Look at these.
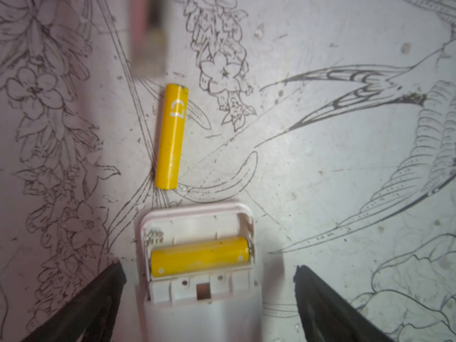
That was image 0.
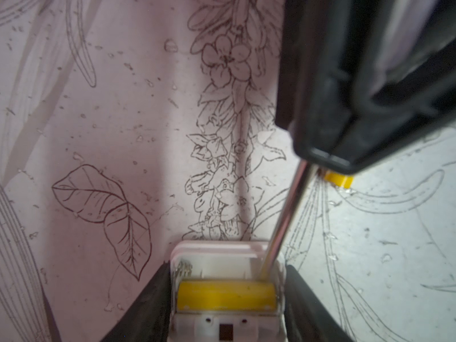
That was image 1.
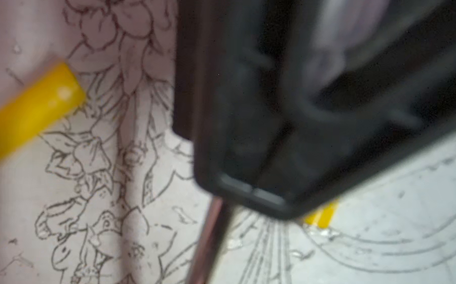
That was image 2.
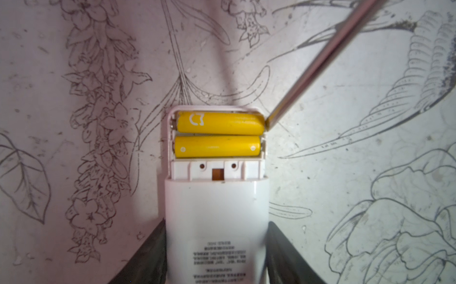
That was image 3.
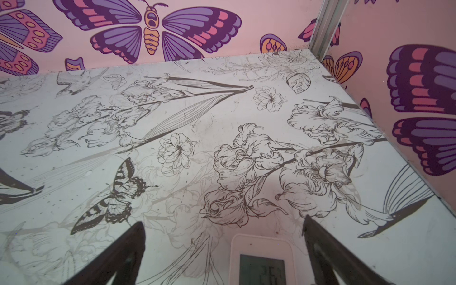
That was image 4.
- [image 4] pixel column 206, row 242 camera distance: 160mm
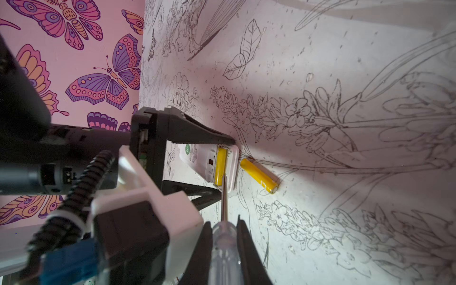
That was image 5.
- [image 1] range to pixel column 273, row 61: 85mm
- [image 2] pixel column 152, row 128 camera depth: 90mm
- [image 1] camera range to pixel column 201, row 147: 93mm
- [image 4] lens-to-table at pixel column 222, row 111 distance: 270mm
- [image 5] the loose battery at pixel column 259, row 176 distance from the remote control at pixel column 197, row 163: 110mm
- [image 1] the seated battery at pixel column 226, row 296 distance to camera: 85mm
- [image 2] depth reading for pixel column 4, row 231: 79mm
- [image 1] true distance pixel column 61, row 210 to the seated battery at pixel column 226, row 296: 97mm
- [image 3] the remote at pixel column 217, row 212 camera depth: 78mm
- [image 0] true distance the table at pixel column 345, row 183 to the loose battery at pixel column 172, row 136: 93mm
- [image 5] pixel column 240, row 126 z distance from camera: 183mm
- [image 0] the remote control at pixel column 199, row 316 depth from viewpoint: 87mm
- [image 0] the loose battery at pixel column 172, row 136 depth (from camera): 81mm
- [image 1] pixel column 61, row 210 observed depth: 105mm
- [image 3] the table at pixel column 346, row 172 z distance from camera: 108mm
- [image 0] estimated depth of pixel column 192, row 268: 86mm
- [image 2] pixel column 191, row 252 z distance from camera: 92mm
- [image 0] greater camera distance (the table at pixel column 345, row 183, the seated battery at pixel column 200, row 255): the table
